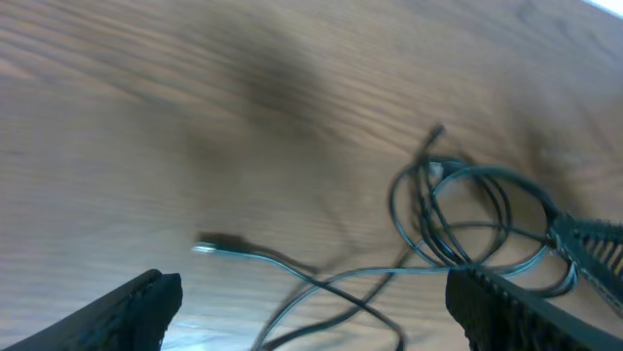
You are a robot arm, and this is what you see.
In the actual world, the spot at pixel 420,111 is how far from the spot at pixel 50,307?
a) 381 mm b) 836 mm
a
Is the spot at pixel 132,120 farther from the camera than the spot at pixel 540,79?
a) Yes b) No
b
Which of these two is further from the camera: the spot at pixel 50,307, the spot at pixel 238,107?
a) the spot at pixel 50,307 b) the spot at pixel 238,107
b
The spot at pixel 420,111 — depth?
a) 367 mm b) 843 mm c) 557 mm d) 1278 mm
a
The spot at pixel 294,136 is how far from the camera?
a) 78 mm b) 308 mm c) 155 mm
b
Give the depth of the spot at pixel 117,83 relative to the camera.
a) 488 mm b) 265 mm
b
